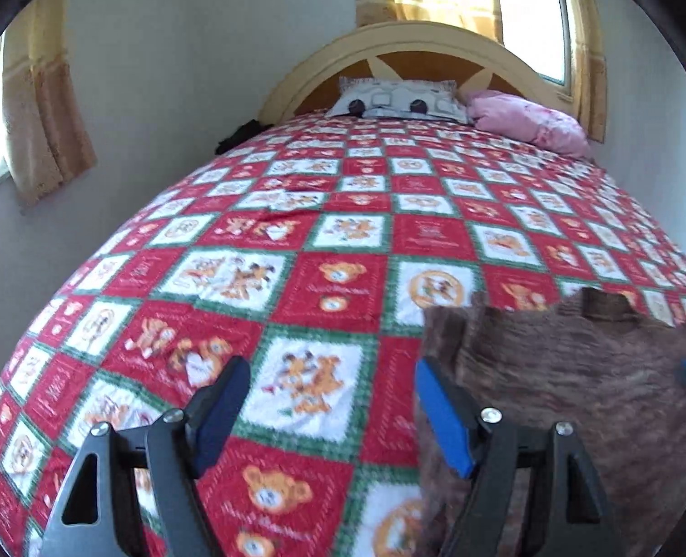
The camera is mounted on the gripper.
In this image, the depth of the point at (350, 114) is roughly 108.2 centimeters.
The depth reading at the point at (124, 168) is 96.2 centimeters.
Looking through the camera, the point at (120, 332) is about 21.2 centimeters away.
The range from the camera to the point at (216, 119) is 144.7 centimeters.
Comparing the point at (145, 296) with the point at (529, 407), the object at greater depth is the point at (145, 296).
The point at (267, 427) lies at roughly 15.7 centimeters from the camera.
